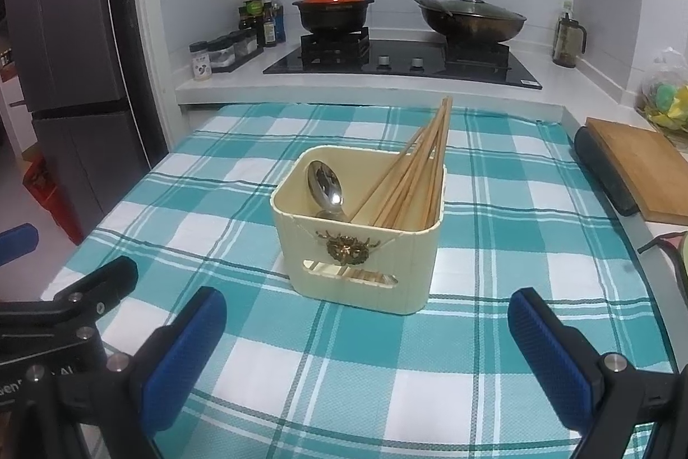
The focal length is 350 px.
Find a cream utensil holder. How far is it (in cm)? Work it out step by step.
Location: (329, 255)
Edges: (273, 212), (438, 240)
Apparent size = √((438 - 273)² + (240 - 212)²) = 167 px
Actual size ≈ 15.0 cm
Depth = focal length × actual size / apparent size = 350 × 15.0 / 167 = 31.4 cm
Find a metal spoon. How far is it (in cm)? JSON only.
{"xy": [326, 187], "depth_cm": 40.0}
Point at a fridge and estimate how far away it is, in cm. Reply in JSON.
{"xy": [114, 129], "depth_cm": 90.5}
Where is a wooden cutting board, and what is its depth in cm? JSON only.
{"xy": [637, 154], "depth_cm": 47.1}
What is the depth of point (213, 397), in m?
0.26
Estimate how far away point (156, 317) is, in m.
0.34
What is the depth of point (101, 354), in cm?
7.8
